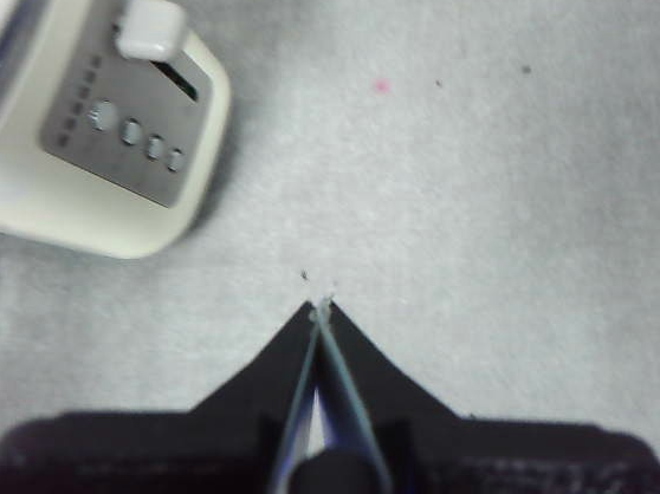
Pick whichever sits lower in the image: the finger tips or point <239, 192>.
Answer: the finger tips
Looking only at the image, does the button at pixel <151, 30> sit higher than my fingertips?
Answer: yep
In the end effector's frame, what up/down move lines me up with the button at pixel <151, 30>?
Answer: 2.4 inches up
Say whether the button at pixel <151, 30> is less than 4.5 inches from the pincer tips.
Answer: nope
